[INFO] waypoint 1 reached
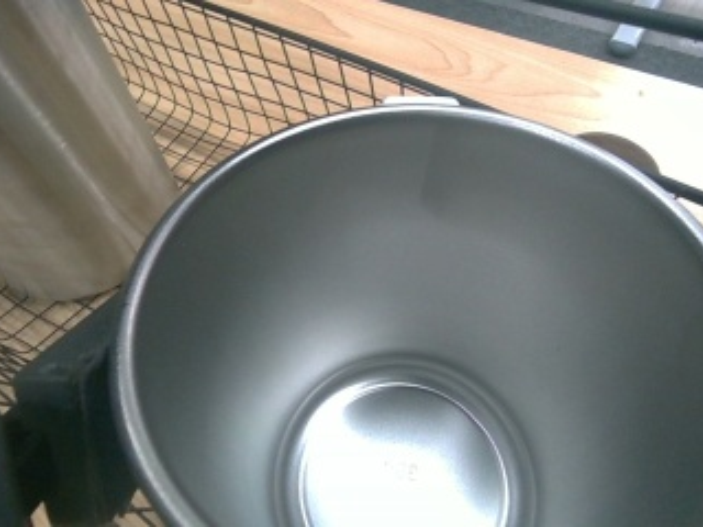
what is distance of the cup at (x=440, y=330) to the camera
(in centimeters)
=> 11.2 cm.
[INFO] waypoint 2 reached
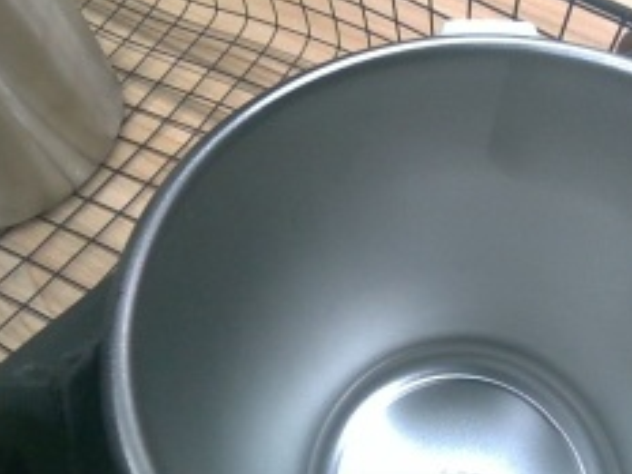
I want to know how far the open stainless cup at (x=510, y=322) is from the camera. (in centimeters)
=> 11.0 cm.
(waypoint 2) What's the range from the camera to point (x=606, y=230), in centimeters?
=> 9.0 cm.
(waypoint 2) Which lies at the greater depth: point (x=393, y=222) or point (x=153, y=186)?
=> Point (x=153, y=186).
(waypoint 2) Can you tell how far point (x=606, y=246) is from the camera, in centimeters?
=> 9.1 cm.
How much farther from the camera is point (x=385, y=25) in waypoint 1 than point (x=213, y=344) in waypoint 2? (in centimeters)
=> 22.1 cm.
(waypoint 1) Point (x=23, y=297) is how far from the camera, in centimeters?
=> 21.2 cm.
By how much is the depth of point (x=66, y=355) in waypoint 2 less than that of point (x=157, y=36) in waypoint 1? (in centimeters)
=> 24.9 cm.
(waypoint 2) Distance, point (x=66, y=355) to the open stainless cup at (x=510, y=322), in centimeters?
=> 7.6 cm.
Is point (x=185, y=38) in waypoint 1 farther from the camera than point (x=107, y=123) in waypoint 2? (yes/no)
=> Yes.
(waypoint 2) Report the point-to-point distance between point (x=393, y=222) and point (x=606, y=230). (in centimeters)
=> 3.5 cm.
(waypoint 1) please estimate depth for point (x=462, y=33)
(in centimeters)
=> 29.8 cm.
